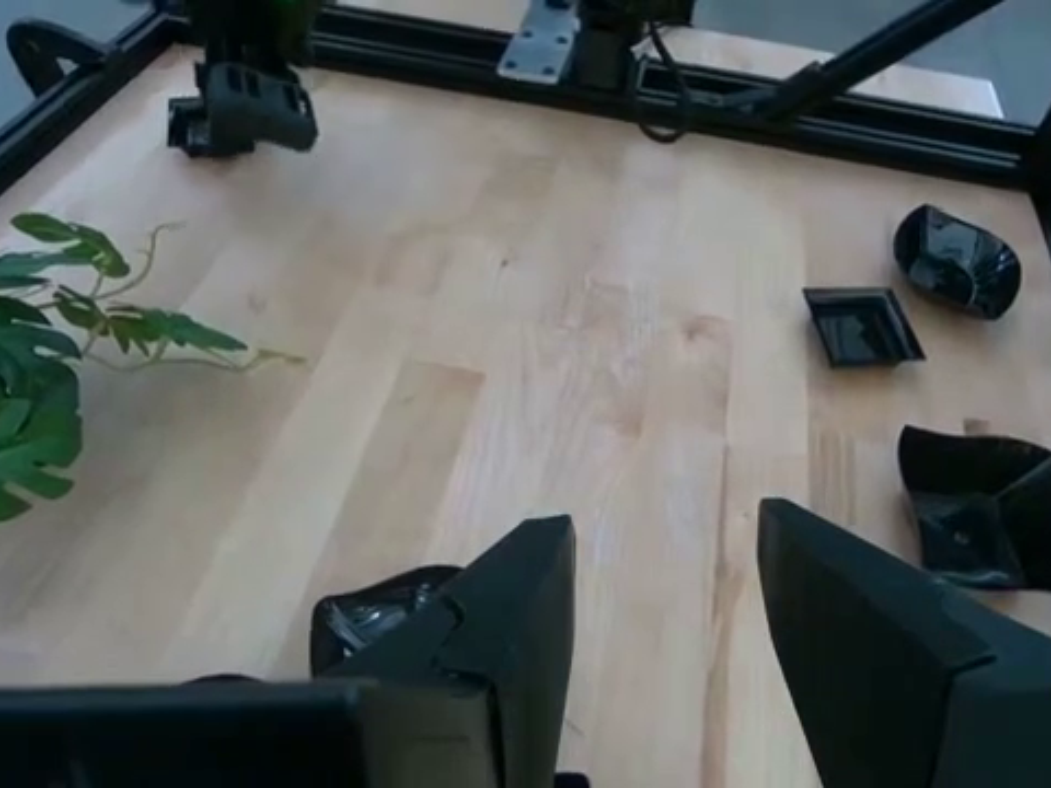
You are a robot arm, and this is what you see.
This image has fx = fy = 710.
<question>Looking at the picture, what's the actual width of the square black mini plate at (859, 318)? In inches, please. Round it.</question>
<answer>Maybe 2 in.</answer>
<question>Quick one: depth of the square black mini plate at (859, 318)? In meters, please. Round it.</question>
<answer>That's 0.44 m.</answer>
